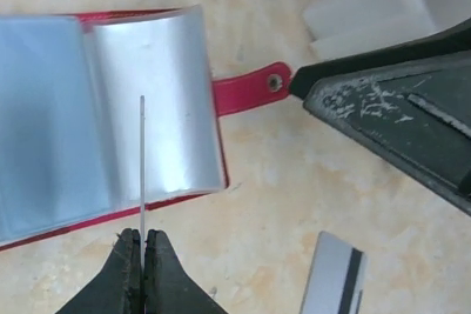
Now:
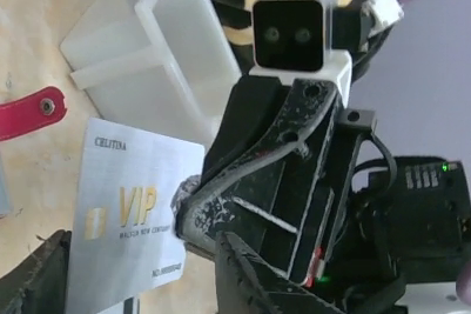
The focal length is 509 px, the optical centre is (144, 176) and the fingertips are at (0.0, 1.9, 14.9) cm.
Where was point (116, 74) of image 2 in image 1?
[364, 41]
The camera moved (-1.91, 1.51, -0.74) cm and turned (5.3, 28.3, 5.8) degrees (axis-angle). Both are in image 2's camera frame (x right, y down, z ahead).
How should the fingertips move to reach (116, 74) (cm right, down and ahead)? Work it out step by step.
Match in image 1: (364, 41)
Lens distortion: small
With the camera's turn undone = (364, 41) rotated by (-5.3, -28.3, -5.8) degrees = (88, 92)
Disparity in x = 88 - 116 = -28 px
Pixels from centre = 88 - 144 = -56 px
Depth = (focal length * move right - pixels from centre * move ahead) / disparity = (509 * (-1.91) - (-56) * (-0.74)) / (-28) = (-972.19 - 41.44) / (-28) = -1013.63 / (-28) = 36.2 cm
Right of the camera = (x - centre x) * depth / focal length = (116 - 144) * 36.2 / 509 = -2.0 cm
Down from the camera = (y - centre y) * depth / focal length = (74 - 176) * 36.2 / 509 = -7.3 cm
Offset = (right, down, depth) - fingertips = (-2.0, -7.3, 36.2) - (0.0, 1.9, 14.9) = (-2.0, -9.2, 21.3) cm
Between the fingers? no
